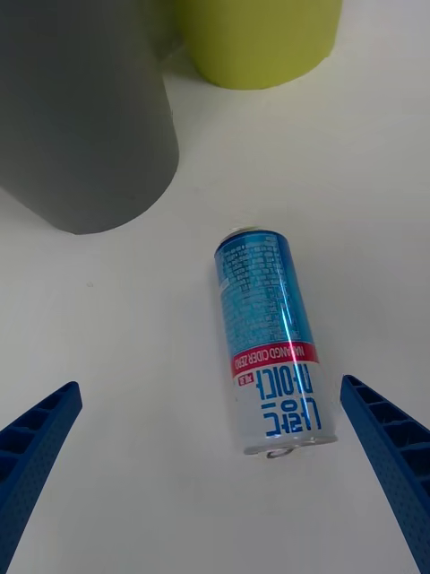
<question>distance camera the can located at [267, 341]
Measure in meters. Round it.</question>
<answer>0.20</answer>
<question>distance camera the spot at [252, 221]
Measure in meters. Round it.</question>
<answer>0.29</answer>
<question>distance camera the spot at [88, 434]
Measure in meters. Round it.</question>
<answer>0.24</answer>
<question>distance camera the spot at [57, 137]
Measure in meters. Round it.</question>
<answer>0.22</answer>
